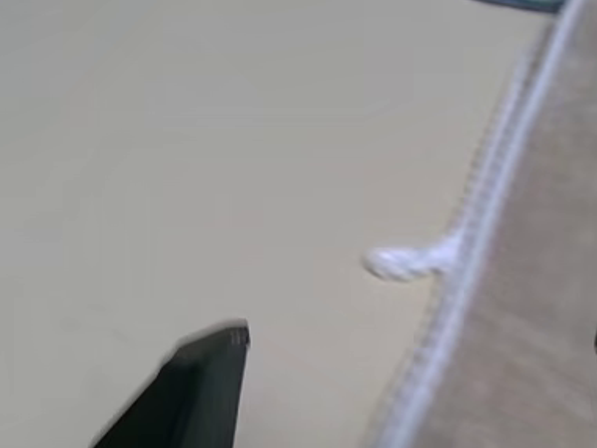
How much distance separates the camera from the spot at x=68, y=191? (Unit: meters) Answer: 0.358m
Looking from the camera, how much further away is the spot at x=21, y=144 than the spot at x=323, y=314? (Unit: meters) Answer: 0.088m
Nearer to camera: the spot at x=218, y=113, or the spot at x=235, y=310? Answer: The spot at x=235, y=310
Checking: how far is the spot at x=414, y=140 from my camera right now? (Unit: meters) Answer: 0.367m
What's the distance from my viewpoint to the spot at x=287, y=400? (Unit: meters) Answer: 0.270m
